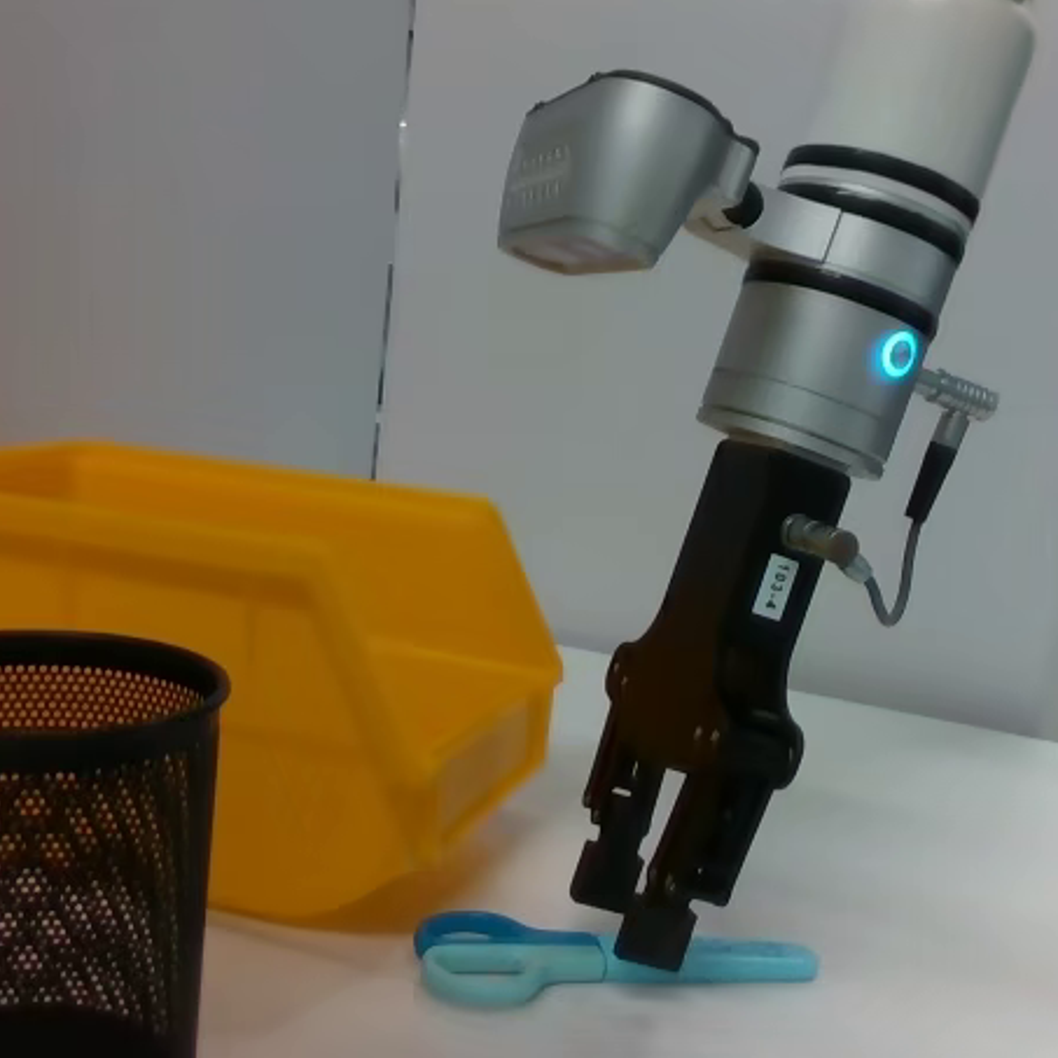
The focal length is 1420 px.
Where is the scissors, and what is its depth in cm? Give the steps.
Position in the image: (610, 956)
Opposite edges: (417, 954), (790, 983)
Size in pixels = √((790 - 417)² + (983 - 954)²) = 374 px
True size ≈ 11.5 cm
Depth = focal length · true size / size in pixels = 1420 · 11.5 / 374 = 43.7 cm
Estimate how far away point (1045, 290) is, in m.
0.759
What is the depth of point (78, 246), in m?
0.615
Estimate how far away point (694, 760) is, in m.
0.398
